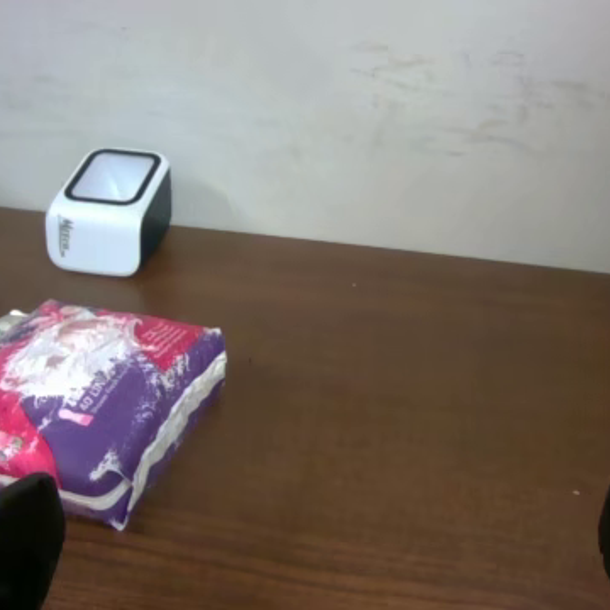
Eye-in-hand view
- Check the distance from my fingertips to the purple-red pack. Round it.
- 22 cm from the fingertips.
